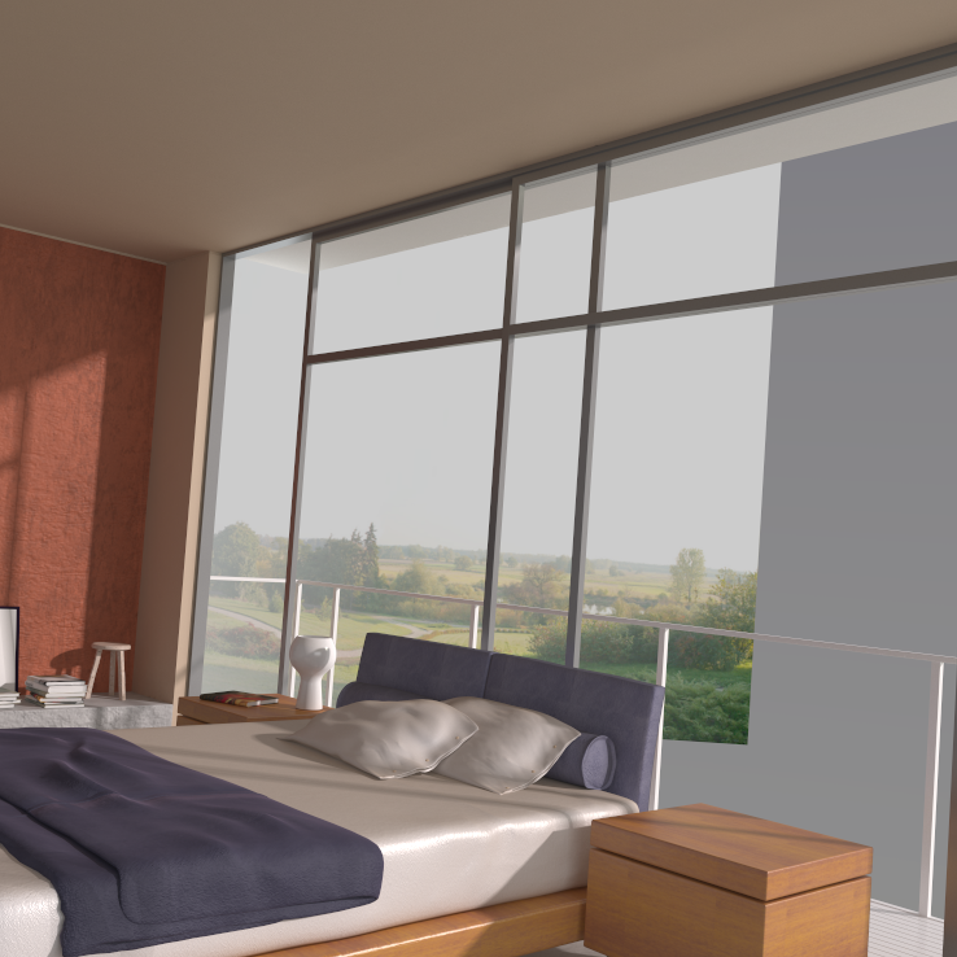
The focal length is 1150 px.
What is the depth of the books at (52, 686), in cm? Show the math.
Endpoints: (25, 685), (86, 688)
Real size ~ 36.6 cm
Size in pixels = sqrt((86 - 25)**2 + (688 - 685)**2) = 61 px
Depth = focal length * real size / size in pixels = 1150 * 36.6 / 61 = 690.0 cm
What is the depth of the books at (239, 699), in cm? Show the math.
Endpoints: (200, 694), (277, 703)
Real size ~ 37.3 cm
Size in pixels = sqrt((277 - 200)**2 + (703 - 694)**2) = 78 px
Depth = focal length * real size / size in pixels = 1150 * 37.3 / 78 = 549.9 cm
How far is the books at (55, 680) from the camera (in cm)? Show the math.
Endpoints: (26, 679), (85, 681)
Real size ~ 36.1 cm
Size in pixels = sqrt((85 - 26)**2 + (681 - 679)**2) = 59 px
Depth = focal length * real size / size in pixels = 1150 * 36.1 / 59 = 703.6 cm
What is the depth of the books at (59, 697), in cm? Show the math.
Endpoints: (28, 694), (83, 698)
Real size ~ 33.2 cm
Size in pixels = sqrt((83 - 28)**2 + (698 - 694)**2) = 55 px
Depth = focal length * real size / size in pixels = 1150 * 33.2 / 55 = 694.2 cm
